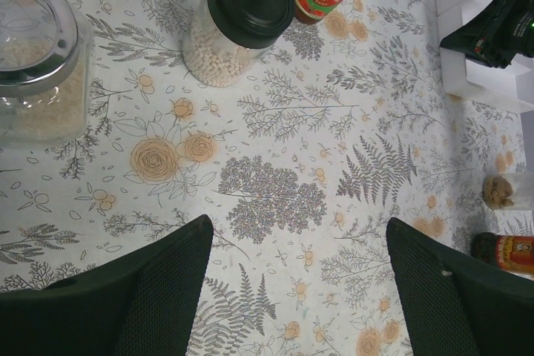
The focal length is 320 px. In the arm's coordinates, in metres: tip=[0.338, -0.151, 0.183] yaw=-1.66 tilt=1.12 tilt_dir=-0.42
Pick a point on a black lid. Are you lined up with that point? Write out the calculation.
Black lid: at (251, 21)
Going straight down, the gripper lands at: (197, 225)
Gap right in the picture ≈ 0.002 m
Gap up in the picture ≈ 0.143 m
Picture right, in the arm's axes = (cos(yaw), sin(yaw)) = (cos(-1.66), sin(-1.66)) = (-0.089, -0.996)
Picture up, in the arm's axes = (-sin(yaw), cos(yaw)) = (0.996, -0.089)
Move = gap right · picture right + gap up · picture up = 0.002 · (-0.089, -0.996) + 0.143 · (0.996, -0.089) = (0.142, -0.015) m
Target = tip + move = (0.338, -0.151) + (0.142, -0.015) = (0.480, -0.166) m
Length of the move = √(0.142² + (-0.015)²) = 0.143 m
Lined up (within 0.02 m)? 0.143 ≥ 0.02, so no
